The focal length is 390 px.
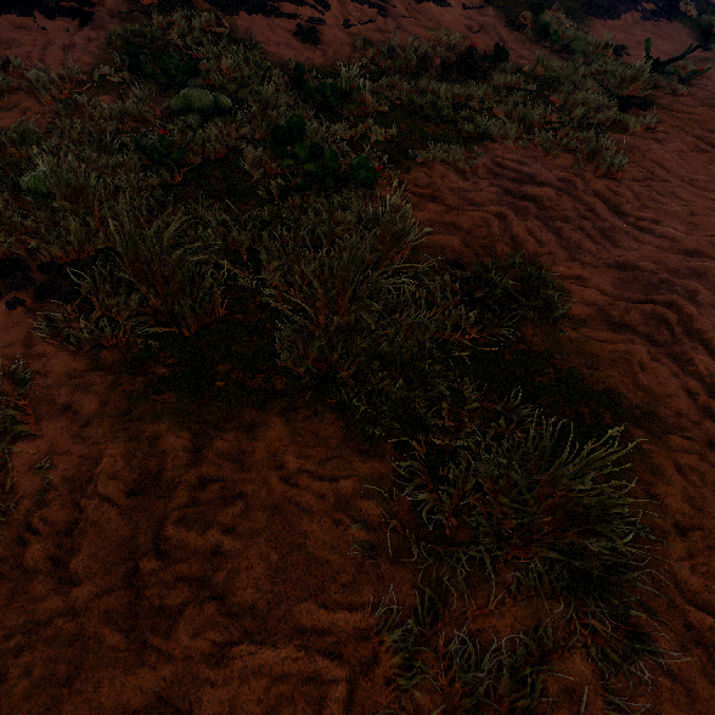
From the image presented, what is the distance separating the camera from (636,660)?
4.39 ft

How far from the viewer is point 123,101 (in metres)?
4.11

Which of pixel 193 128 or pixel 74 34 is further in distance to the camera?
pixel 74 34

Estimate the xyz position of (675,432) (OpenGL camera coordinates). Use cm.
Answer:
(158, -37, -196)

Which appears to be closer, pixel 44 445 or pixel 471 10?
pixel 44 445

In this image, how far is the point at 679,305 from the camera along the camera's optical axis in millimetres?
2640

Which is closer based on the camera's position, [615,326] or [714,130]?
[615,326]

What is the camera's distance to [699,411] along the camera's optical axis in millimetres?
2068

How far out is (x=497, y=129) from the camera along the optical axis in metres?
4.35

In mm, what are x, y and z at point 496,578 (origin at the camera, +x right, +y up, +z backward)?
(517, -817, -1474)

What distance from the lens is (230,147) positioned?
3709 millimetres

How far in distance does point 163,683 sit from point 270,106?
4.45 metres

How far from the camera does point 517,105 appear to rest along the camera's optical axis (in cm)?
510

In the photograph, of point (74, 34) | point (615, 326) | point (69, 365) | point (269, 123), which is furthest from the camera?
point (74, 34)

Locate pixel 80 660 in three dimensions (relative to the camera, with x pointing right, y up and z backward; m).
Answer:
(-0.86, -0.94, -1.22)

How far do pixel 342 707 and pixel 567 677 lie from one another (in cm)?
73

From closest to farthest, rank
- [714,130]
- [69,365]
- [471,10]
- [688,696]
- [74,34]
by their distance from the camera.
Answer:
[688,696] → [69,365] → [74,34] → [714,130] → [471,10]

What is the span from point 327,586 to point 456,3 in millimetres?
9943

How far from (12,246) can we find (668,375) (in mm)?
3962

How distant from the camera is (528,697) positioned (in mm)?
1198

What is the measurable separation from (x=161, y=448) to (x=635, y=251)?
11.6ft

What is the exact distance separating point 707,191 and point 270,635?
5317 millimetres

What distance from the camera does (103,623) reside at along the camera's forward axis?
1276mm
